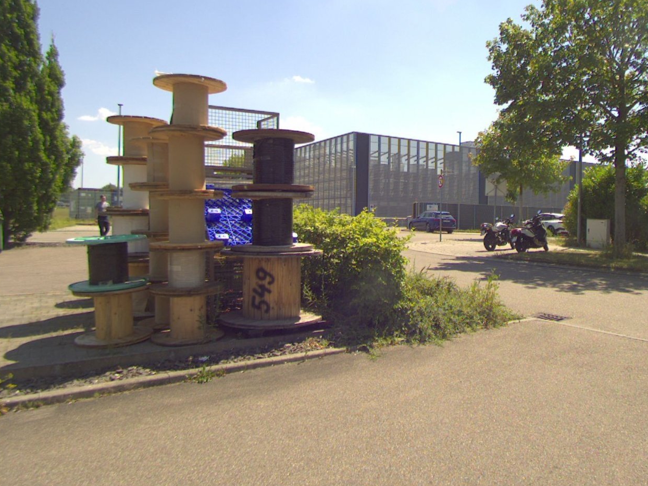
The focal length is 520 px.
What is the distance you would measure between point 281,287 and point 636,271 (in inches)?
405

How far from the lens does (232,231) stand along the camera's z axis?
24.4 feet

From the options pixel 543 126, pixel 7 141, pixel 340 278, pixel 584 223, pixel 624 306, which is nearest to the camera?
pixel 340 278

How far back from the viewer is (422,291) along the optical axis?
731 cm

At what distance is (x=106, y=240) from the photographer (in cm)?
565

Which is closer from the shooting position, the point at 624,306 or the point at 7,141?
the point at 624,306

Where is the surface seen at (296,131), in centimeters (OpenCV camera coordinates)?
(-31, -125, 598)

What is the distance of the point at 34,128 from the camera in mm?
17562

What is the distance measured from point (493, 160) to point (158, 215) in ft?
72.4

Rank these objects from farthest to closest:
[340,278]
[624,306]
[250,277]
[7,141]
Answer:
[7,141], [624,306], [340,278], [250,277]

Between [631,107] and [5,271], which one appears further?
[631,107]

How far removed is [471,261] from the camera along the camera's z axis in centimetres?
1451

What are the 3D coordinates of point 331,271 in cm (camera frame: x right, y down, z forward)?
(11, 37, 713)

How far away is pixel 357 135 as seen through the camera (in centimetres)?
5025

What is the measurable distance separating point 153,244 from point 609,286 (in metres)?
8.83

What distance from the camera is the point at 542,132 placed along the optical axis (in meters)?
14.9

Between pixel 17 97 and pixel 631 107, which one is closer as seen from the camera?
pixel 631 107

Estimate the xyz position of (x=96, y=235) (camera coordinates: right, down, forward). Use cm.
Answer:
(-251, -9, 598)

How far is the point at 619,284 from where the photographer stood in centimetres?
1035

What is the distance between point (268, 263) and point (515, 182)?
24094mm

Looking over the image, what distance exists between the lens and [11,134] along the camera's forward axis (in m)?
17.1

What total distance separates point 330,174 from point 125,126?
157ft

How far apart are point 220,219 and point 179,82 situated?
1.96 metres
